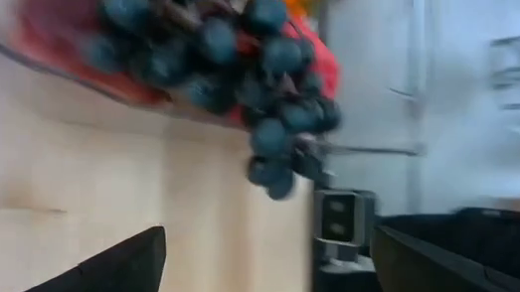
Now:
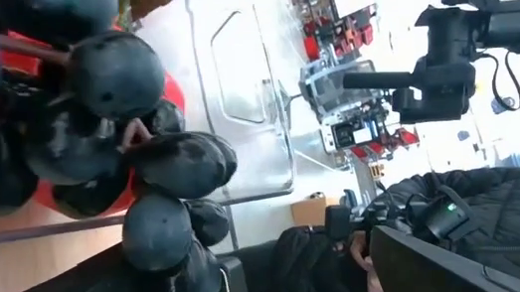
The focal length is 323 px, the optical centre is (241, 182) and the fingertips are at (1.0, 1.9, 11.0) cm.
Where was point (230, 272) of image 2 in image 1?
[360, 199]
